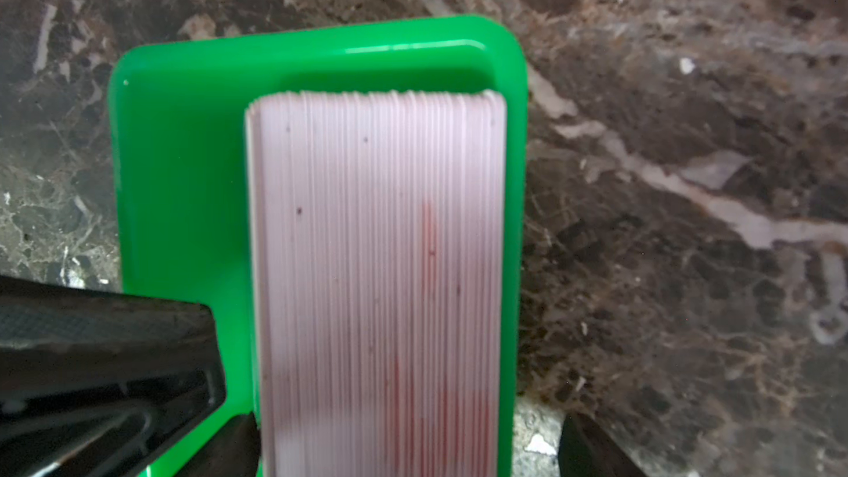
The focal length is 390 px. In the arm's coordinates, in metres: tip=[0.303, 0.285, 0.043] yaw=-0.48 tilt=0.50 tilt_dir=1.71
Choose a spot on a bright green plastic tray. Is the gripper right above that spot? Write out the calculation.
Bright green plastic tray: at (184, 89)
Where the gripper would land: (402, 437)
Gap right in the picture ≈ -0.052 m
Gap up in the picture ≈ 0.079 m
Picture right, in the arm's axes = (cos(yaw), sin(yaw)) = (cos(-0.48), sin(-0.48)) = (0.887, -0.462)
Picture up, in the arm's axes = (-sin(yaw), cos(yaw)) = (0.462, 0.887)
Move = gap right × picture right + gap up × picture up = -0.052 × (0.887, -0.462) + 0.079 × (0.462, 0.887) = (-0.010, 0.094) m
New position = tip + move = (0.303, 0.285) + (-0.010, 0.094) = (0.293, 0.379) m
Distance to move = √((-0.010)² + 0.094²) = 0.095 m
Lined up (within 0.02 m)? 0.095 ≥ 0.02, so no
